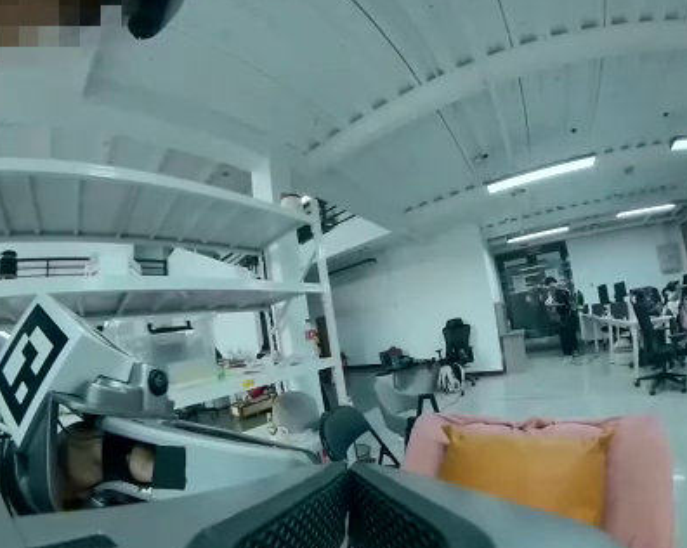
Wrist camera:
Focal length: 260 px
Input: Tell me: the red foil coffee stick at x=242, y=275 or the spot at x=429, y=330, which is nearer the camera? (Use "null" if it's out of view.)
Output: null
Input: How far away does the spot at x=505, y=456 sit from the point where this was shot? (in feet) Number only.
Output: 1.3
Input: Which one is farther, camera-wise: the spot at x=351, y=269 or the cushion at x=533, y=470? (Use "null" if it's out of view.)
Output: spot at x=351, y=269
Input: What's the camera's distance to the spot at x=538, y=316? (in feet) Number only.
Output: 15.2
